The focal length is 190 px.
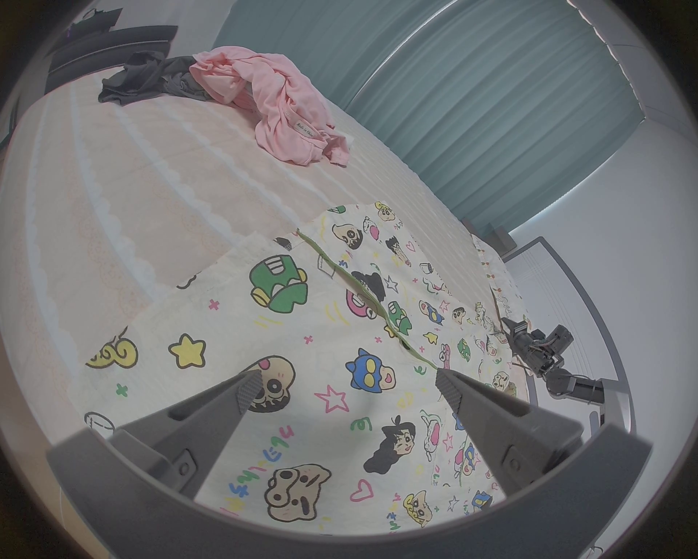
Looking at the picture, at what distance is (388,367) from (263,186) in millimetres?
253

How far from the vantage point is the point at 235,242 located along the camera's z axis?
149mm

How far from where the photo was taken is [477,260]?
0.825 m

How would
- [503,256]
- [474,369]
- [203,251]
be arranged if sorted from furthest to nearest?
[503,256] > [474,369] > [203,251]

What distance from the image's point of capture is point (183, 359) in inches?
3.33

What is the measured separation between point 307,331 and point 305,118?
0.329 m

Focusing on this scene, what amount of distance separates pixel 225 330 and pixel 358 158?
55.1 centimetres

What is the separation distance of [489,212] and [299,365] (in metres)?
1.805

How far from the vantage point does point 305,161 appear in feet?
0.909

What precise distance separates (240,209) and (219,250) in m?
0.057

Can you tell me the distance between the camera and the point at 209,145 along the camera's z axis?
0.597 ft

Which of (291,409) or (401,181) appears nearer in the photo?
(291,409)

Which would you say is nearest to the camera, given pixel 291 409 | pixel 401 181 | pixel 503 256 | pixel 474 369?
pixel 291 409

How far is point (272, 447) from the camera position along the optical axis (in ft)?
0.284

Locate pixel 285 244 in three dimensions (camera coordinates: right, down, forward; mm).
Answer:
(-61, -35, 178)

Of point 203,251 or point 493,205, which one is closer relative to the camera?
point 203,251

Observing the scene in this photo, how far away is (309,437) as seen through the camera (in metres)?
0.102

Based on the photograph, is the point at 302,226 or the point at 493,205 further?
the point at 493,205

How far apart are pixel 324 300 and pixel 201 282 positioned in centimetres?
10.0

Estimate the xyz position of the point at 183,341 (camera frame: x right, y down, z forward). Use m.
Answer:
(-0.101, 0.038, 0.089)

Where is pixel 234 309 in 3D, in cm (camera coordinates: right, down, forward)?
(-7.8, 2.1, 11.7)

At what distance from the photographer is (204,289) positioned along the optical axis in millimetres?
115

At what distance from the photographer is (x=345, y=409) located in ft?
0.419
